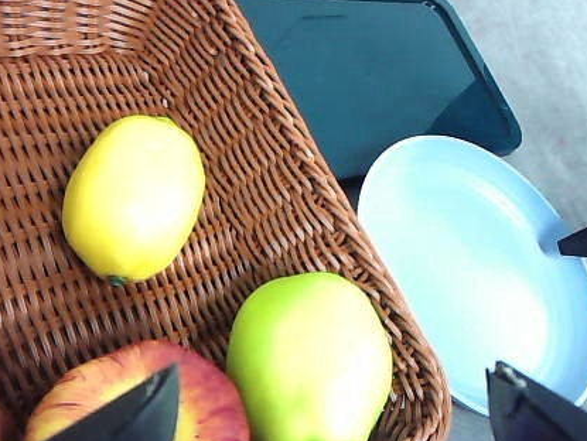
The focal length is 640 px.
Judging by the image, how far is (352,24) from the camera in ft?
1.62

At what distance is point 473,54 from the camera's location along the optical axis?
54.5 cm

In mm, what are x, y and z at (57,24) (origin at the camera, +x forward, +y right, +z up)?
(343, -120, 99)

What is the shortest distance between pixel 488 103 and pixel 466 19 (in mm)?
99

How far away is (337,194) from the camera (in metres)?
0.32

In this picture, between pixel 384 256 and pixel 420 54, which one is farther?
pixel 420 54

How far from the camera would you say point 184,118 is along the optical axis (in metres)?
0.36

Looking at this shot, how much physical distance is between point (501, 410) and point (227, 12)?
0.29 meters

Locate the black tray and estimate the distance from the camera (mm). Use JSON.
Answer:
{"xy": [355, 57], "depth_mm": 474}

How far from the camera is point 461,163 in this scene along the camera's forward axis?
1.484 feet

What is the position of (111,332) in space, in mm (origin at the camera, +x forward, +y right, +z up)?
(287, -80, -50)

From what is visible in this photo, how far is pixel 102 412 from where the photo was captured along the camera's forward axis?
0.287 ft

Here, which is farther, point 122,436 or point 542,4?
point 542,4

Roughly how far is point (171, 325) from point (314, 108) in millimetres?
190

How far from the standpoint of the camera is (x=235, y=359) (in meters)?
0.26

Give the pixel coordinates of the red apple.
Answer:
(212, 437)

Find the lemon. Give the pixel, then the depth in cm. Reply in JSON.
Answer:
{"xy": [132, 195], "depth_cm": 26.6}

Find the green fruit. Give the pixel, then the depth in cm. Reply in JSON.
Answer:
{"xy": [310, 369], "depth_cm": 24.1}

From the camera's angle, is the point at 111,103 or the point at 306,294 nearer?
the point at 306,294

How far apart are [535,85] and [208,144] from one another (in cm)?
36.5

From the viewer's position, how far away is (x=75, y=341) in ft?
0.92
